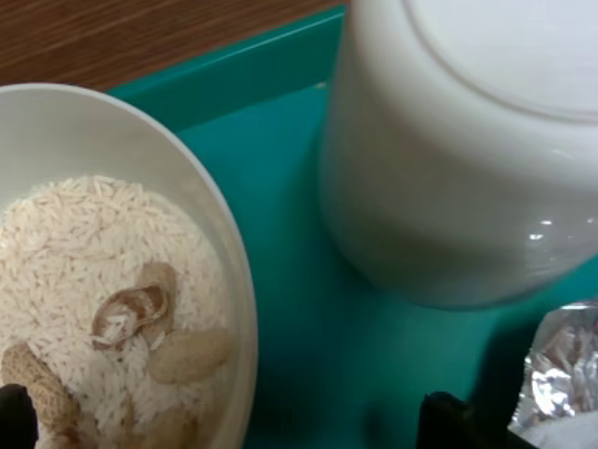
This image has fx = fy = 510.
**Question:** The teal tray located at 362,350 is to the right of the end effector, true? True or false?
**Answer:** true

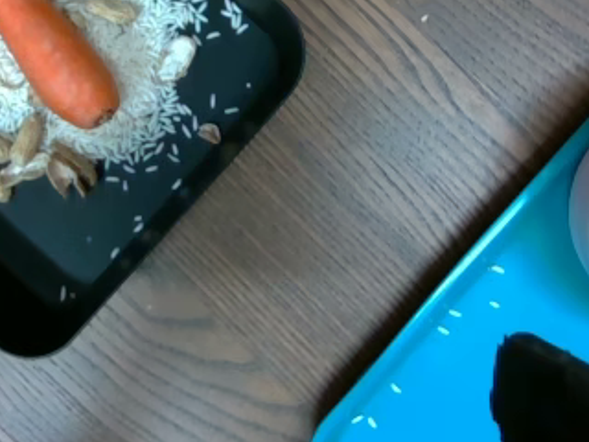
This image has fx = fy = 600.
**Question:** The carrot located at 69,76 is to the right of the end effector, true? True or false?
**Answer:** false

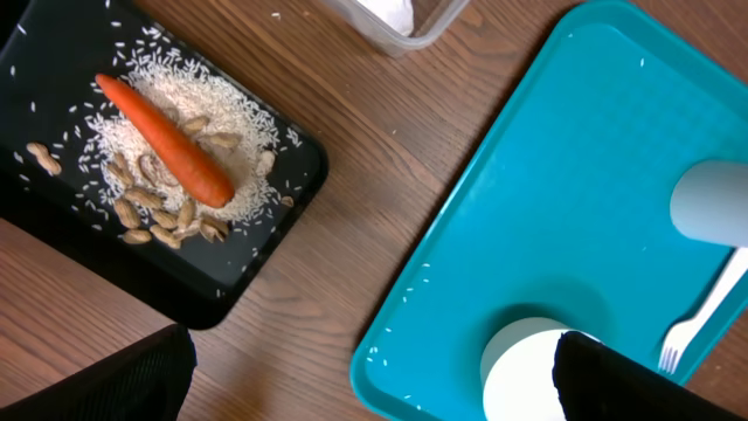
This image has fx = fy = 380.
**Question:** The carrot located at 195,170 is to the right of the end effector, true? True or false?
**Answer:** false

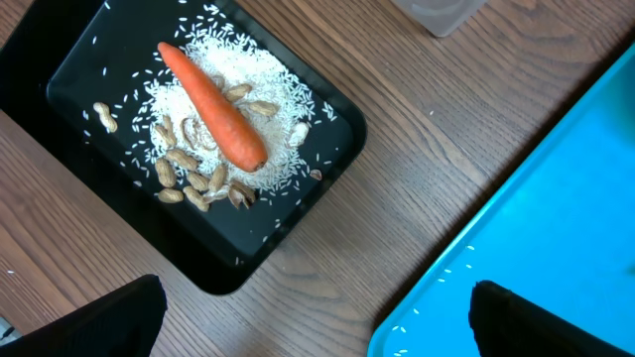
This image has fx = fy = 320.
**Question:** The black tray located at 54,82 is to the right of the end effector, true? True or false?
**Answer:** false

